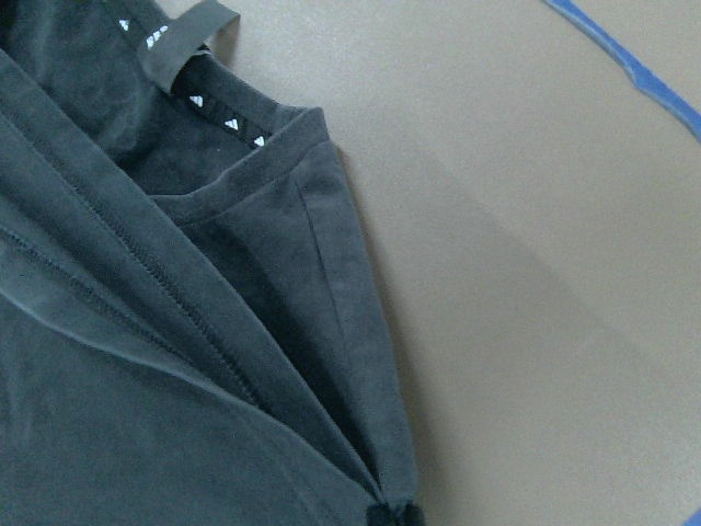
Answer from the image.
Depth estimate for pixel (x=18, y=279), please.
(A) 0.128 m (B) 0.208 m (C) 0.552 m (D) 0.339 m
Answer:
B
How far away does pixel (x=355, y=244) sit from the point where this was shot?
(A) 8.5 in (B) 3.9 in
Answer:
A
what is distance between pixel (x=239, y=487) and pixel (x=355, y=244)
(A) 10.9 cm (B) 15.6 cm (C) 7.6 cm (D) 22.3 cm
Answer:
A
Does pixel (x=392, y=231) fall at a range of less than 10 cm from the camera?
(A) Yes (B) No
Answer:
B
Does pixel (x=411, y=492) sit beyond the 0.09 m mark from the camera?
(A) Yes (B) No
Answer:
A
